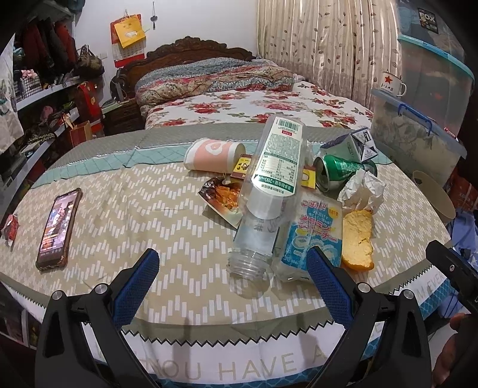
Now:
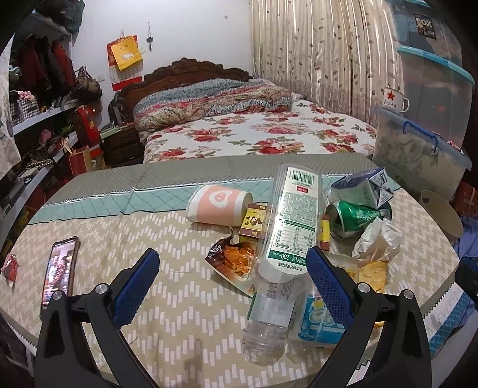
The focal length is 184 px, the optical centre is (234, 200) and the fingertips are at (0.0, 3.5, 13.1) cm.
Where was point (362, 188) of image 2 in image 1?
[346, 144]
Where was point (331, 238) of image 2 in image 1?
[316, 187]
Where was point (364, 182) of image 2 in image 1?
[348, 138]
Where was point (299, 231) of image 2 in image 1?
[282, 162]
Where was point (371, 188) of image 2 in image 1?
[355, 143]
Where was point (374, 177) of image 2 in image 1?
[357, 133]
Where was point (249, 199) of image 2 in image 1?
[241, 150]
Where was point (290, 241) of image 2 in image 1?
[273, 168]
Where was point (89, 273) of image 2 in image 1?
[89, 216]
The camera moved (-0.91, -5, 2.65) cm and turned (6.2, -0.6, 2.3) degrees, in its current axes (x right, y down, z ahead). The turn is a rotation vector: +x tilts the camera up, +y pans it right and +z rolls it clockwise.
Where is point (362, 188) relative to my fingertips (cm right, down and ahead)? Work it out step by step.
In image 1: (346, 144)
Lens distortion: too large to triangulate
Depth ≈ 20.8 cm
Right of the camera ≈ 17.7 cm
Down from the camera ≈ -1.6 cm
From the fingertips = (right, down, depth) − fingertips = (17.7, -1.6, 20.8) − (0.0, 3.5, 13.1) = (17.7, -5.1, 7.7) cm
Would closing now pinch that exact spot? no
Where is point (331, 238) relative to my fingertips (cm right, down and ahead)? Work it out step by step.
In image 1: (316, 187)
Lens distortion: too large to triangulate
Depth ≈ 25.0 cm
Right of the camera ≈ 14.9 cm
Down from the camera ≈ 5.8 cm
From the fingertips = (right, down, depth) − fingertips = (14.9, 5.8, 25.0) − (0.0, 3.5, 13.1) = (14.9, 2.3, 11.9) cm
Would closing now pinch that exact spot? no
